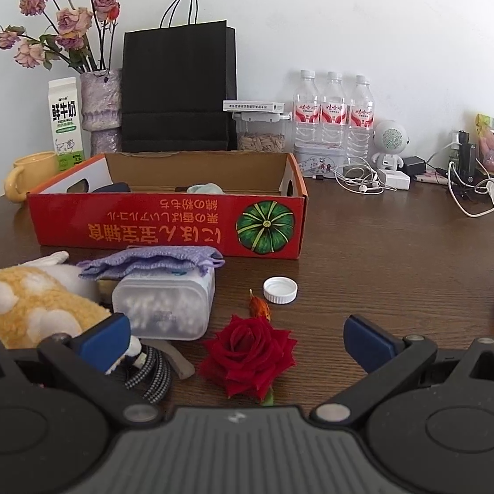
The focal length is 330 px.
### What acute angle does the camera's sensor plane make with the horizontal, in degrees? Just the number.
62

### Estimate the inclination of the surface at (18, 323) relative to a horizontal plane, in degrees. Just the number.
58

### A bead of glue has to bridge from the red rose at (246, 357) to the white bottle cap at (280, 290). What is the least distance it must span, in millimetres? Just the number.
67

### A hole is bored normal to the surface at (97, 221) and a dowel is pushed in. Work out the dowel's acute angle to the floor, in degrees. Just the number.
3

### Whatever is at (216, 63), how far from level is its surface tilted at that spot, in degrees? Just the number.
89

